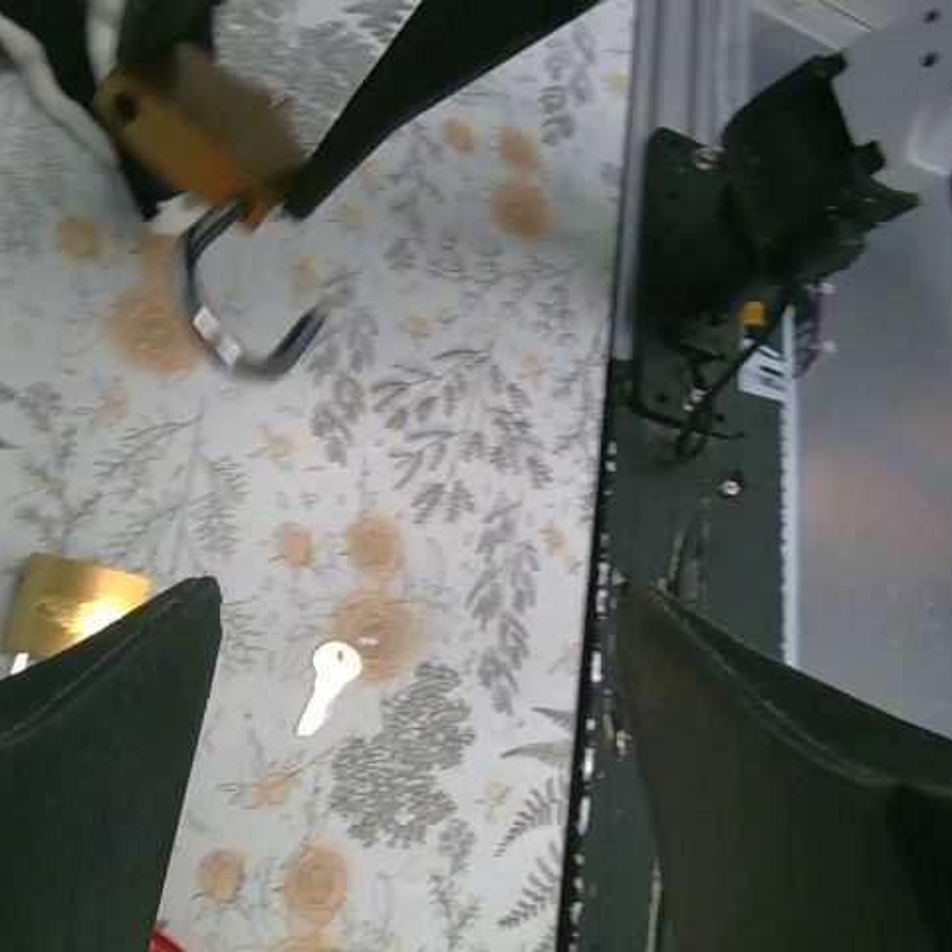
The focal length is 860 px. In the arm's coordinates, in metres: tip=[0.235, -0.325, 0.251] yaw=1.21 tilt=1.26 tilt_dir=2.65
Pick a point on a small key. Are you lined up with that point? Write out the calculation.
Small key: at (336, 659)
Spot straight below the gripper: (218, 715)
Offset right in the picture: about 0.050 m
Offset up in the picture: about 0.026 m
Picture right, in the arm's axes = (cos(yaw), sin(yaw)) = (cos(1.21), sin(1.21)) = (0.353, 0.936)
Picture up, in the arm's axes = (-sin(yaw), cos(yaw)) = (-0.936, 0.353)
Move = offset right * picture right + offset up * picture up = 0.050 * (0.353, 0.936) + 0.026 * (-0.936, 0.353) = (-0.007, 0.056) m
Target = tip + move = (0.235, -0.325) + (-0.007, 0.056) = (0.228, -0.269) m
Distance to move = sqrt((-0.007)^2 + 0.056^2) = 0.056 m
Lined up (within 0.02 m)? 0.056 >= 0.02, so no
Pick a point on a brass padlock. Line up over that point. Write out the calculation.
Brass padlock: at (201, 127)
Spot straight below the gripper: (218, 715)
Offset right in the picture: about -0.045 m
Offset up in the picture: about 0.082 m
Picture right, in the arm's axes = (cos(yaw), sin(yaw)) = (cos(1.21), sin(1.21)) = (0.353, 0.936)
Picture up, in the arm's axes = (-sin(yaw), cos(yaw)) = (-0.936, 0.353)
Move = offset right * picture right + offset up * picture up = -0.045 * (0.353, 0.936) + 0.082 * (-0.936, 0.353) = (-0.093, -0.013) m
Target = tip + move = (0.235, -0.325) + (-0.093, -0.013) = (0.142, -0.338) m
Distance to move = sqrt((-0.093)^2 + (-0.013)^2) = 0.094 m
Lined up to begin with (within 0.02 m)? 0.094 >= 0.02, so no
